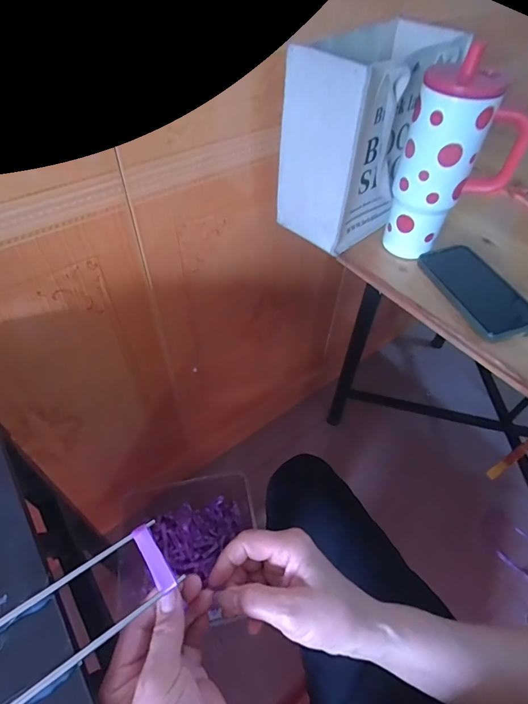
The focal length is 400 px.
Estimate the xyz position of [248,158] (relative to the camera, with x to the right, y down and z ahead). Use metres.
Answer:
(-0.022, -0.283, 0.577)

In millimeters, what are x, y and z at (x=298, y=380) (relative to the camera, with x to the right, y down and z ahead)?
(109, 89, 1229)

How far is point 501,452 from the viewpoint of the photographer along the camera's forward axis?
117.4 centimetres

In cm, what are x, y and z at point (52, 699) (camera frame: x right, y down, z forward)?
(-12.9, 21.2, 24.1)

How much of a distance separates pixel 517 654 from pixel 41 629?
0.352m

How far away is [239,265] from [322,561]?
48.3 centimetres

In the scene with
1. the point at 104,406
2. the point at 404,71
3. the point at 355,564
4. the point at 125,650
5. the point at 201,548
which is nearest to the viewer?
the point at 125,650

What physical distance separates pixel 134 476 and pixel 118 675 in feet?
2.113

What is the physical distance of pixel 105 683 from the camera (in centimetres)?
26.3

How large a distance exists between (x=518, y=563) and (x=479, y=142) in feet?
3.406

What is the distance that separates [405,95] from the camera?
0.497 metres

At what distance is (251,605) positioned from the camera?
290 mm

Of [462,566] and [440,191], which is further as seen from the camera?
[462,566]

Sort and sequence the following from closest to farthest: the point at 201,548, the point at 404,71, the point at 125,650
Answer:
1. the point at 125,650
2. the point at 404,71
3. the point at 201,548

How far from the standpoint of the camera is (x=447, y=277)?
1.718 feet

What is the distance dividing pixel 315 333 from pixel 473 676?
826 millimetres

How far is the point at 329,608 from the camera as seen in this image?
0.280m

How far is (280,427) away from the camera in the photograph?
52.14 inches

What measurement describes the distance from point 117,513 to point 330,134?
845 millimetres

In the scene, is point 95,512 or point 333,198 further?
point 95,512

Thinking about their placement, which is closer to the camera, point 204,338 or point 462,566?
point 204,338

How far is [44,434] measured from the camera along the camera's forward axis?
0.634m

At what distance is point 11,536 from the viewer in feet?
0.994
